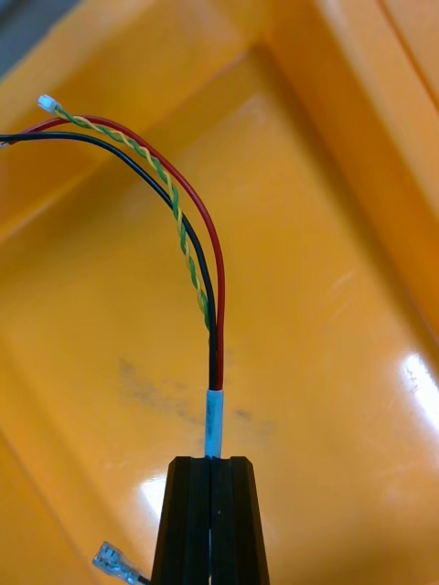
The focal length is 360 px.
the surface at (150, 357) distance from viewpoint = 211 millimeters
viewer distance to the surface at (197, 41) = 148 millimeters
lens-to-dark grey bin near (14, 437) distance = Not in frame
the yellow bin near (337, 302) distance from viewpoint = 185 millimeters
